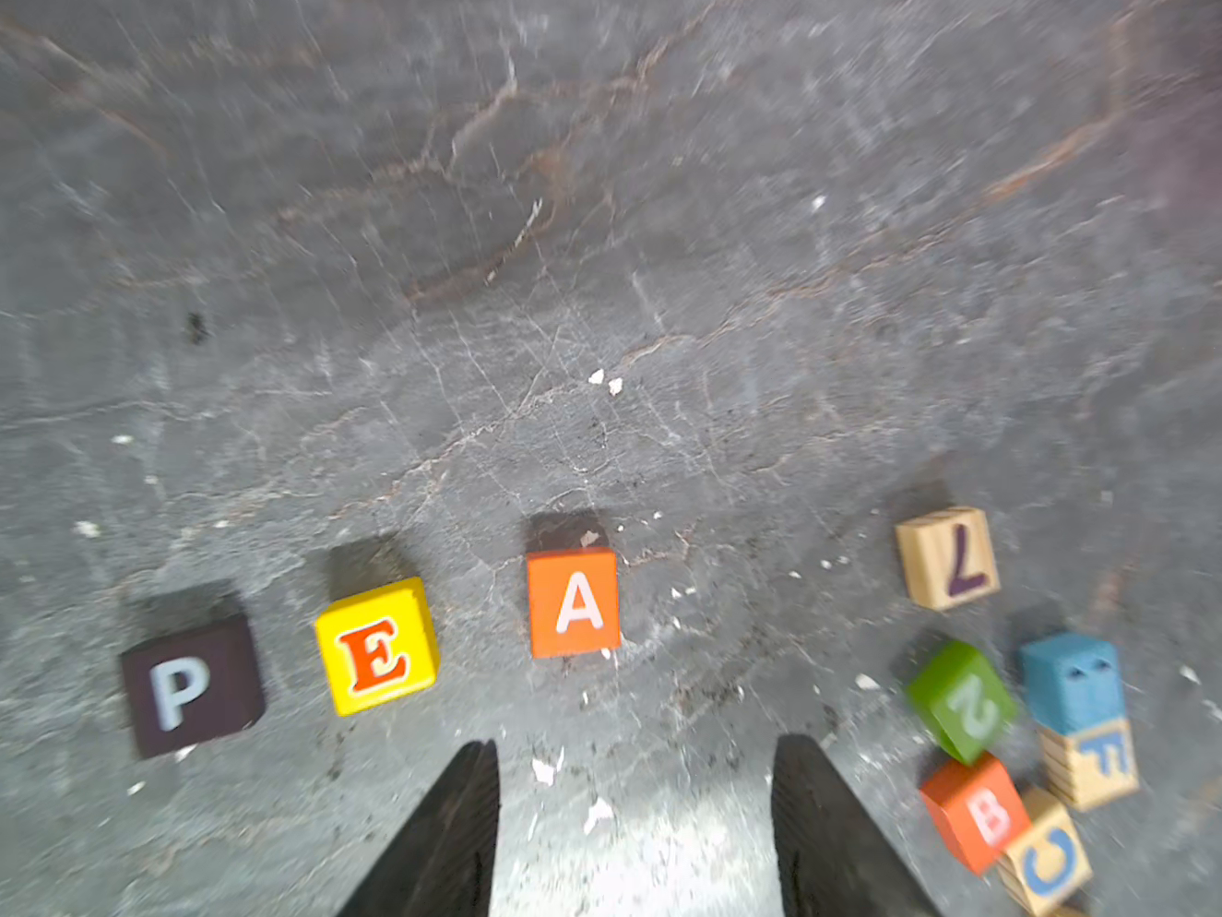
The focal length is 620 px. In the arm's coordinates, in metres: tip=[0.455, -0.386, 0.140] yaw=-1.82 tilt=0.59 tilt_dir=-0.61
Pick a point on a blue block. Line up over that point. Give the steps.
Blue block: at (1072, 661)
Going straight down, the gripper lands at: (561, 624)
Error right in the picture: about 0.198 m
Error up in the picture: about -0.024 m
Picture right, in the arm's axes = (cos(yaw), sin(yaw)) = (cos(-1.82), sin(-1.82)) = (-0.247, -0.969)
Picture up, in the arm's axes = (-sin(yaw), cos(yaw)) = (0.969, -0.247)
Move = error right * picture right + error up * picture up = 0.198 * (-0.247, -0.969) + (-0.024) * (0.969, -0.247) = (-0.072, -0.186) m
Target = tip + move = (0.455, -0.386) + (-0.072, -0.186) = (0.383, -0.572) m
Distance to move = sqrt((-0.072)^2 + (-0.186)^2) = 0.199 m
Lined up already (within 0.02 m)? 0.199 >= 0.02, so no
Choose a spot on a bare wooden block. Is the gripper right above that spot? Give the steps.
Bare wooden block: at (948, 554)
Going straight down, the gripper lands at: (561, 624)
Error right in the picture: about 0.147 m
Error up in the picture: about 0.017 m
Picture right, in the arm's axes = (cos(yaw), sin(yaw)) = (cos(-1.82), sin(-1.82)) = (-0.247, -0.969)
Picture up, in the arm's axes = (-sin(yaw), cos(yaw)) = (0.969, -0.247)
Move = error right * picture right + error up * picture up = 0.147 * (-0.247, -0.969) + 0.017 * (0.969, -0.247) = (-0.020, -0.147) m
Target = tip + move = (0.455, -0.386) + (-0.020, -0.147) = (0.435, -0.533) m
Distance to move = sqrt((-0.020)^2 + (-0.147)^2) = 0.148 m
Lined up (within 0.02 m)? 0.148 >= 0.02, so no
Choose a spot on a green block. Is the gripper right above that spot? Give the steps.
Green block: at (966, 708)
Going straight down, the gripper lands at: (561, 624)
Error right in the picture: about 0.153 m
Error up in the picture: about -0.037 m
Picture right, in the arm's axes = (cos(yaw), sin(yaw)) = (cos(-1.82), sin(-1.82)) = (-0.247, -0.969)
Picture up, in the arm's axes = (-sin(yaw), cos(yaw)) = (0.969, -0.247)
Move = error right * picture right + error up * picture up = 0.153 * (-0.247, -0.969) + (-0.037) * (0.969, -0.247) = (-0.074, -0.139) m
Target = tip + move = (0.455, -0.386) + (-0.074, -0.139) = (0.381, -0.525) m
Distance to move = sqrt((-0.074)^2 + (-0.139)^2) = 0.157 m
Lined up (within 0.02 m)? 0.157 >= 0.02, so no
